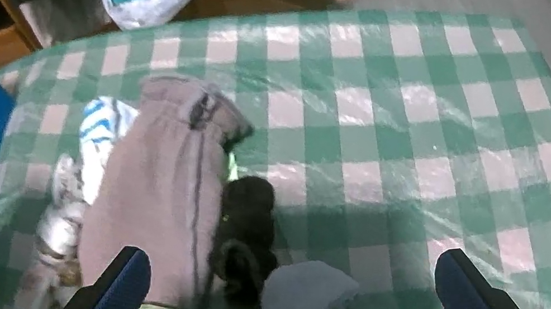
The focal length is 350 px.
Depth reading at the pale blue cloth near (305, 299)? Use a full sentence.
Answer:
Relative to the camera, the pale blue cloth near (305, 299) sits at a depth of 18.0 cm.
Ignore everything else; how wide is the garment near (243, 259)? Use a full sentence.
Answer:
The garment near (243, 259) is roughly 3.8 cm across.
What is the depth value of the garment near (243, 259)? Use a full sentence.
Answer:
The camera sees the garment near (243, 259) at a depth of 20.0 cm.
What depth does the camera see the grey cloth near (156, 203) at? Use a full sentence.
Answer:
The camera sees the grey cloth near (156, 203) at a depth of 22.3 cm.
